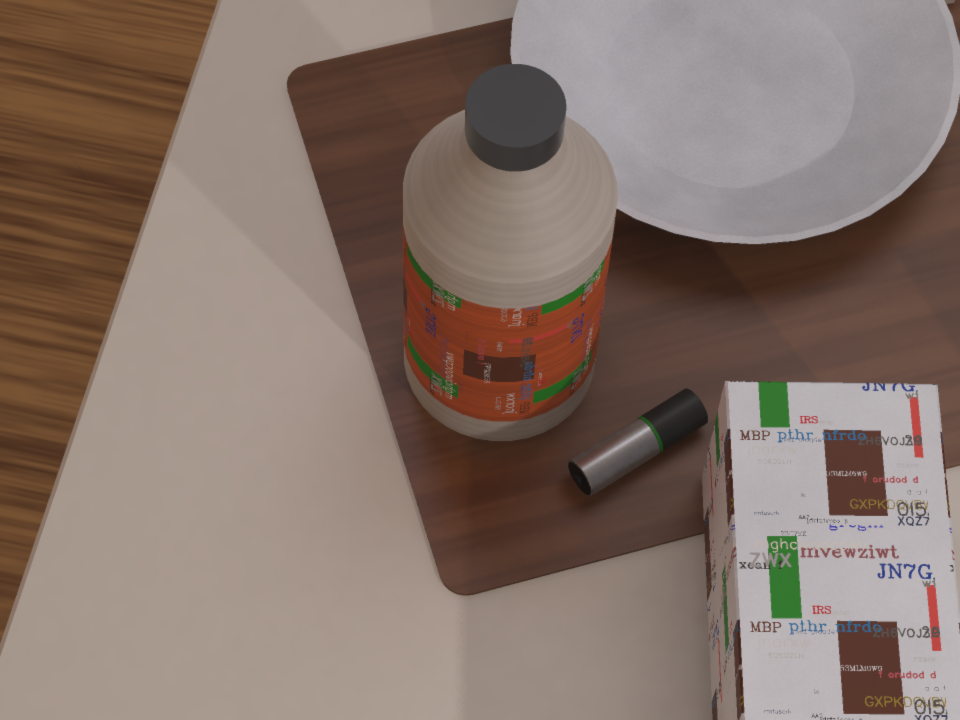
Operator: Can you tell how far the surface at column 600, row 225 is from the camera?
Robot: Maybe 29.4 inches.
Operator: Can you tell how far the bottle located at column 505, row 258 is from the camera?
Robot: Maybe 29.0 inches.
Operator: Can you tell how far the surface at column 908, row 10 is from the camera?
Robot: Maybe 35.6 inches.
